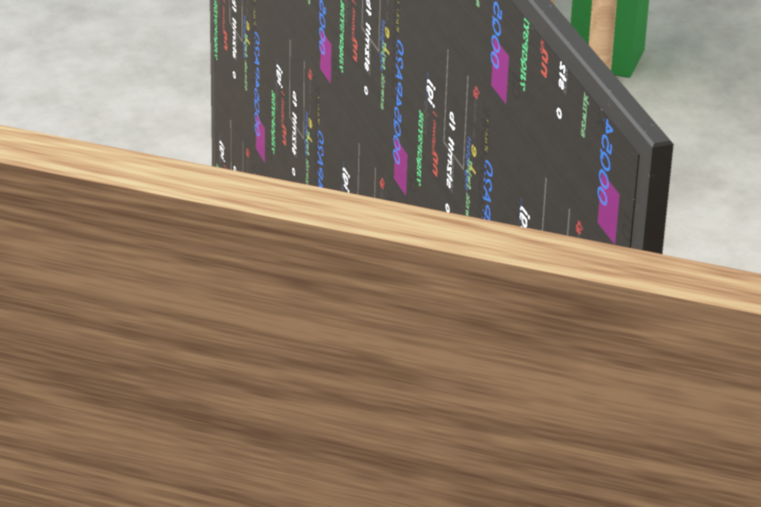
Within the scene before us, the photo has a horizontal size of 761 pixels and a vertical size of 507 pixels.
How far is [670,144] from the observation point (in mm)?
886

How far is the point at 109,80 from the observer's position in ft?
11.42

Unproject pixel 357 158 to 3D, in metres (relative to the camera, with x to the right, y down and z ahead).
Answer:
(-0.011, -0.044, 1.214)

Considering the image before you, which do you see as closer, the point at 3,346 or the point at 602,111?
the point at 3,346

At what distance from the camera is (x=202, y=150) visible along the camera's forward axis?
10.941ft

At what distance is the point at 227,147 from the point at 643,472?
2.396 ft

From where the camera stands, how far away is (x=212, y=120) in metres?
1.47

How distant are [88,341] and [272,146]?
1.886 feet

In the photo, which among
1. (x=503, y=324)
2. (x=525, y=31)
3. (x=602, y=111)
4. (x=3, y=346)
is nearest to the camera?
(x=503, y=324)

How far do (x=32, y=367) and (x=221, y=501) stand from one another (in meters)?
0.07

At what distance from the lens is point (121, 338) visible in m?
0.78

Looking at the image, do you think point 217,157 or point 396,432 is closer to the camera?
point 396,432

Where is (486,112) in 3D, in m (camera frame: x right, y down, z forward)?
(0.042, -0.056, 1.035)

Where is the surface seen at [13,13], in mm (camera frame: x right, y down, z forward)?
(-515, -338, 3635)

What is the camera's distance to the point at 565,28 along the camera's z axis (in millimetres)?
952

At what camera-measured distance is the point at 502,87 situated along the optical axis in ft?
3.32

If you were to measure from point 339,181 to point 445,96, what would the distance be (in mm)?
177

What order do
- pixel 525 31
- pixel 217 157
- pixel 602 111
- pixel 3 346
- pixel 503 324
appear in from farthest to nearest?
pixel 217 157, pixel 525 31, pixel 602 111, pixel 3 346, pixel 503 324

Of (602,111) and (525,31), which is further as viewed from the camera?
(525,31)

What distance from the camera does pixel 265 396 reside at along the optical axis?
77.6 centimetres

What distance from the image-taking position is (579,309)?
0.72m

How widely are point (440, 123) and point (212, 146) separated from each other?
40.9 centimetres

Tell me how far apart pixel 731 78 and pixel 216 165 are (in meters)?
2.14
